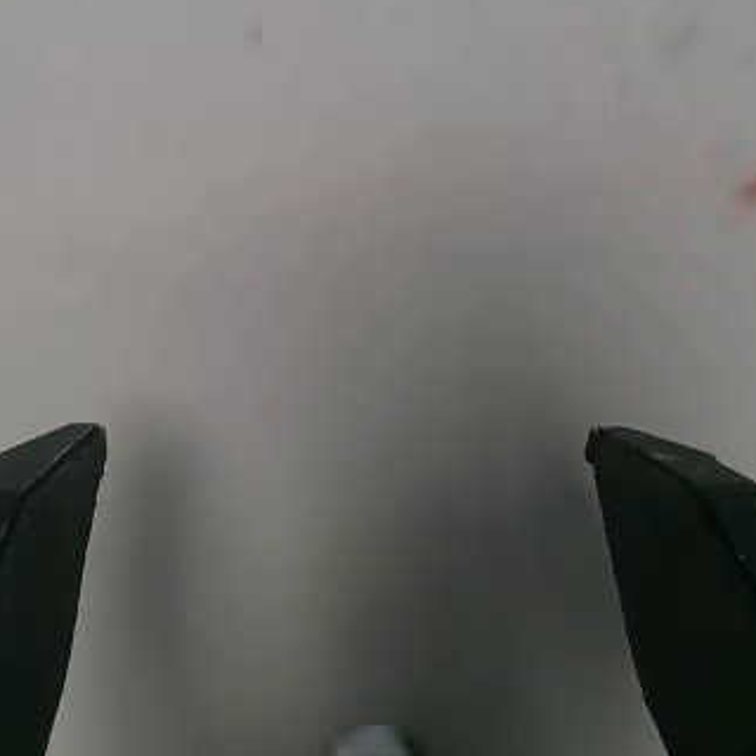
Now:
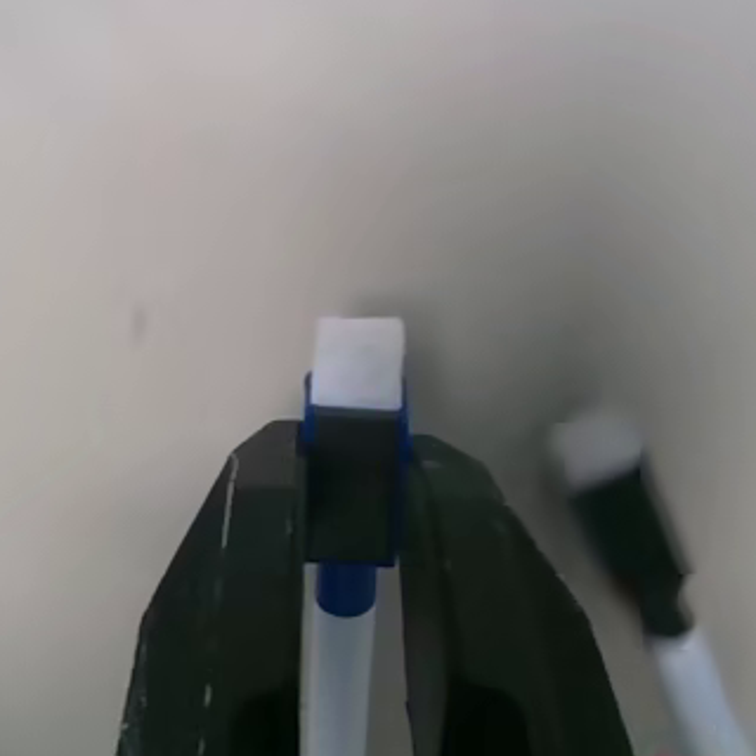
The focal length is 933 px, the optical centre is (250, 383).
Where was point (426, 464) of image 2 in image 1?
on the gripper
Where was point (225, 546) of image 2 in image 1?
on the gripper
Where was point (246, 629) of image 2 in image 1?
on the gripper
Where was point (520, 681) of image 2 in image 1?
on the gripper
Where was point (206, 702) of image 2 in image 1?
on the gripper
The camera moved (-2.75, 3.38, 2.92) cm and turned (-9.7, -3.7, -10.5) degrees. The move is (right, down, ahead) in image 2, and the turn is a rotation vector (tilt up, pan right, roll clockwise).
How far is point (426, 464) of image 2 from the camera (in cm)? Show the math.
In image 1: it moves with the camera, so can't triangulate
Depth by eye ≈ 11.5 cm
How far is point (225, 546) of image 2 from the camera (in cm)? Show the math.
In image 1: it moves with the camera, so can't triangulate
Depth by eye ≈ 9.9 cm
